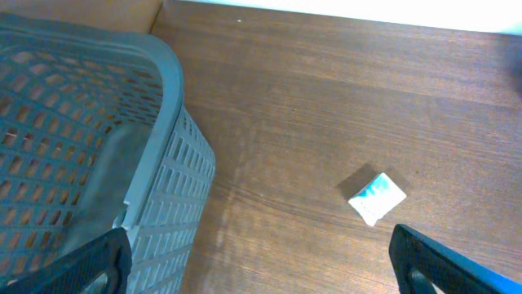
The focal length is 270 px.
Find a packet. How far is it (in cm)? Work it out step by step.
Position in the image: (377, 196)
Edges: (359, 214), (394, 183)
Span in pixels = √((394 − 359)² + (214 − 183)²) = 47 px
Physical span ≈ 7.6 cm
Distance from the camera = focal length × physical span ÷ span in pixels = 270 × 7.6 ÷ 47 = 43.7 cm
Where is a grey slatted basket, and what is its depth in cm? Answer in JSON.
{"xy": [81, 122], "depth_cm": 46.0}
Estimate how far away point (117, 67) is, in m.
0.305
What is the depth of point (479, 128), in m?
0.456
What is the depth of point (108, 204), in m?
0.502
